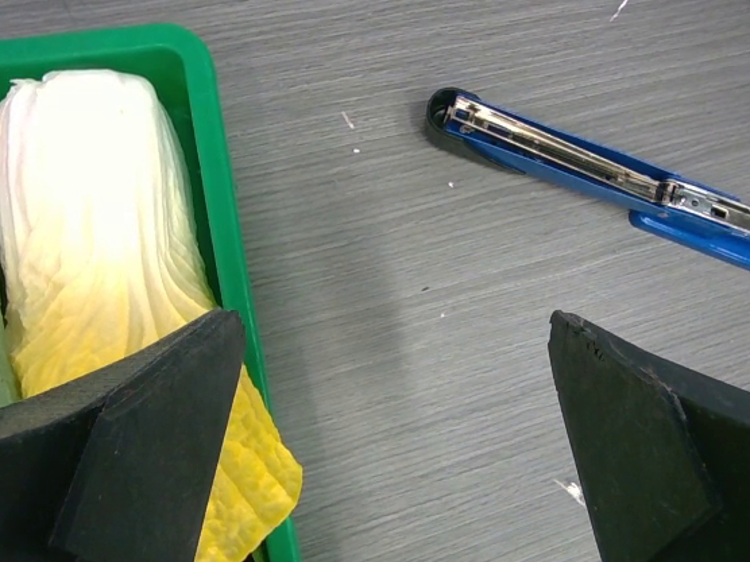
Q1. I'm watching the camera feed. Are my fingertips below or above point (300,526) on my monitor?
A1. Above

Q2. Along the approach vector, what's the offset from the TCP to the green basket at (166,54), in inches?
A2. 5.0

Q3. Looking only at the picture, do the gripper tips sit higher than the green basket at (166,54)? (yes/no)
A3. No

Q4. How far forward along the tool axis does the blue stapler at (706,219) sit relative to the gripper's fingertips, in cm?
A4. 12.2

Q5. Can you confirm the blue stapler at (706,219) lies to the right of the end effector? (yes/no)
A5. Yes

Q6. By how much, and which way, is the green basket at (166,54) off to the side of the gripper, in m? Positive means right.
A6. -0.096

